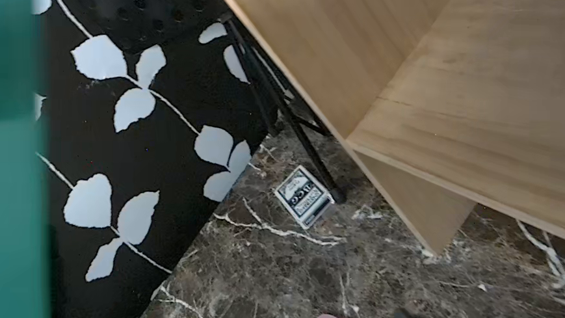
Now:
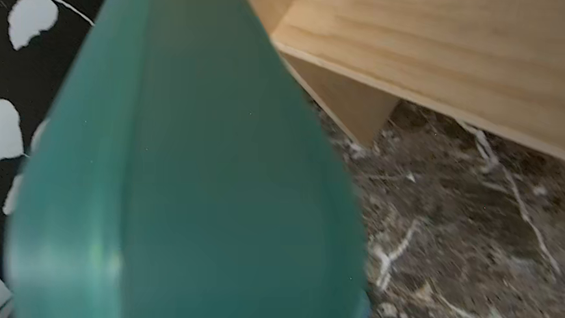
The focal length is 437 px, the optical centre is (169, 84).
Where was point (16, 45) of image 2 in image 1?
[118, 128]
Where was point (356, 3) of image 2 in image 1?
[421, 116]
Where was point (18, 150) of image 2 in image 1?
[106, 221]
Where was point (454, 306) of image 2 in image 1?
out of view
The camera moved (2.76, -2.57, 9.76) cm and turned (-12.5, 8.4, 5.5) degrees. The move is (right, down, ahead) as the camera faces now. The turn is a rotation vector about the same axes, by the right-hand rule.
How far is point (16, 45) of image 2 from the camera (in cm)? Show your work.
In image 1: (118, 128)
Lens distortion: small
With the camera's turn undone = (118, 128) rotated by (12.5, -8.4, -5.5) degrees = (51, 40)
Disparity in x = 51 - 16 = 35 px
Pixels from centre = 51 - 169 = -118 px
Depth = (focal length * move right - pixels from centre * move ahead) / disparity = (437 * 2.76 - (-118) * 9.76) / 35 = (1206.12 - (-1151.68)) / 35 = 2357.8 / 35 = 67.4 cm
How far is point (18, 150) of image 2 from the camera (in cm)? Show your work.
In image 1: (106, 221)
Lens distortion: small, but non-square pixels can throw off triangulation
Depth by eye: about 72.7 cm
